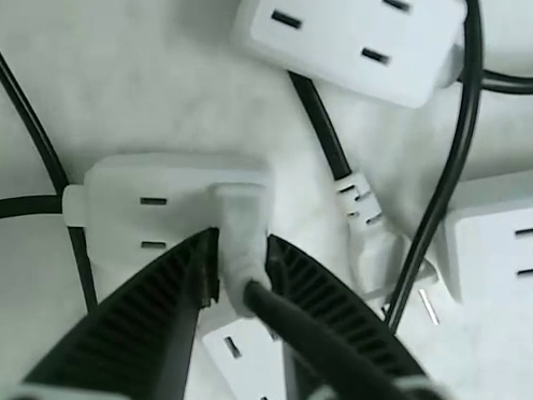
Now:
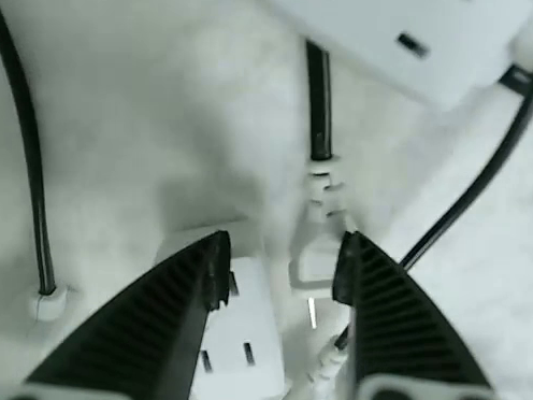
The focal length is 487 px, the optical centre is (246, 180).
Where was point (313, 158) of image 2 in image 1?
[336, 178]
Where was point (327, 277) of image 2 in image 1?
[376, 284]
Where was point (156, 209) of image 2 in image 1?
hidden
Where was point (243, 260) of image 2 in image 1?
hidden
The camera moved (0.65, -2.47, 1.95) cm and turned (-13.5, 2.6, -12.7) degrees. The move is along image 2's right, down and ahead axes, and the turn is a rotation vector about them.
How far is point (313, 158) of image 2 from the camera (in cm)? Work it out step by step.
In image 1: (336, 178)
Lens distortion: small
Corrected for the turn = (336, 178) rotated by (13.5, -2.6, 12.7) degrees = (326, 80)
Shift in y = 80 - 158 = -78 px
Pixels from centre = 80 - 180 = -100 px
Depth = (focal length * move down - pixels from centre * move ahead) / shift = (487 * (-2.47) - (-100) * 1.95) / (-78) = (-1202.89 - (-195)) / (-78) = -1007.89 / (-78) = 12.9 cm
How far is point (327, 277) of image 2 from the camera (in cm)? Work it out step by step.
In image 1: (376, 284)
Lens distortion: small
Corrected for the turn = (376, 284) rotated by (13.5, -2.6, 12.7) degrees = (337, 191)
Shift in y = 191 - 277 = -86 px
Pixels from centre = 191 - 180 = 11 px
Depth = (focal length * move down - pixels from centre * move ahead) / shift = (487 * (-2.47) - 11 * 1.95) / (-86) = (-1202.89 - 21.45) / (-86) = -1224.34 / (-86) = 14.2 cm
